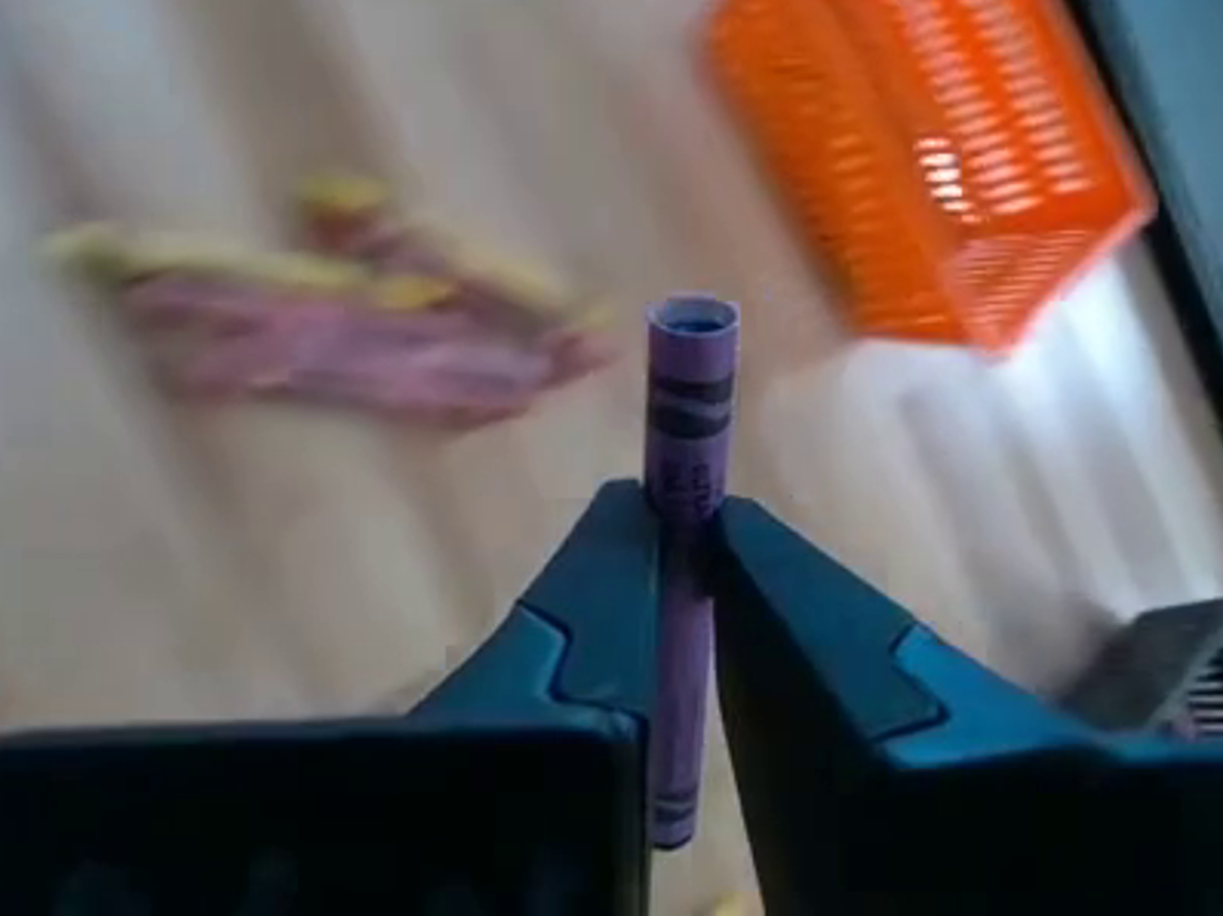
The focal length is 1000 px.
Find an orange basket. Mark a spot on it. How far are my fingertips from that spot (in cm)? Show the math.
Where the fingertips would meet: at (704, 536), depth ≈ 10.9 cm
Orange basket: at (895, 53), depth ≈ 37.6 cm
Ahead = object depth − fingertip depth = 37.6 − 10.9 = 26.7 cm
Right of the fingertips ≈ 9.8 cm
Down from the fingertips ≈ -13.7 cm
Straight-line distance = √(ahead² + right² + down²) = √(26.7² + 9.8² + (-13.7)²) = 31.6 cm
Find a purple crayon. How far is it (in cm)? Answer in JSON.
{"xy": [692, 321], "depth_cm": 9.6}
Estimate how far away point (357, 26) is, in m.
0.276
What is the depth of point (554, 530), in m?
0.285
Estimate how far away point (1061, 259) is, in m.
0.340
